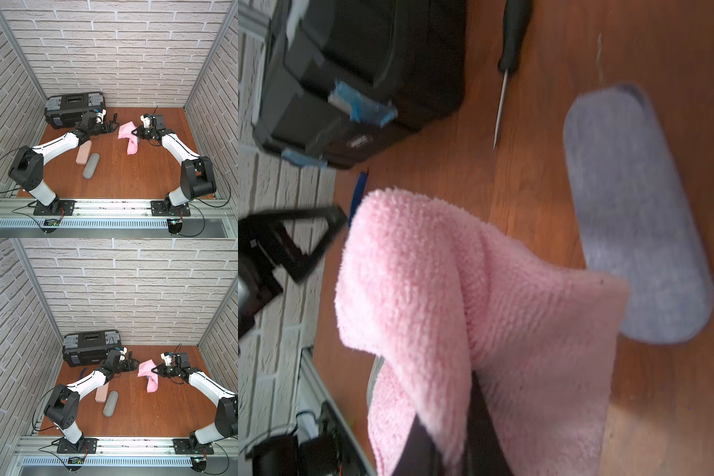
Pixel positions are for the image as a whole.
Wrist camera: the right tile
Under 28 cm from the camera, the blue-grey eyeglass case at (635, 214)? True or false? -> true
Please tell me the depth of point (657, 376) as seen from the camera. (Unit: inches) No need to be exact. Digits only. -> 7
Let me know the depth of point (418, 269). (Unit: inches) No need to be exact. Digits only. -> 3
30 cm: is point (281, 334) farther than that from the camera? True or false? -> true
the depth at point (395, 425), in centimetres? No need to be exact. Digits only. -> 9
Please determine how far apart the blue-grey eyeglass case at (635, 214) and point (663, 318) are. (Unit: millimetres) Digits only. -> 59
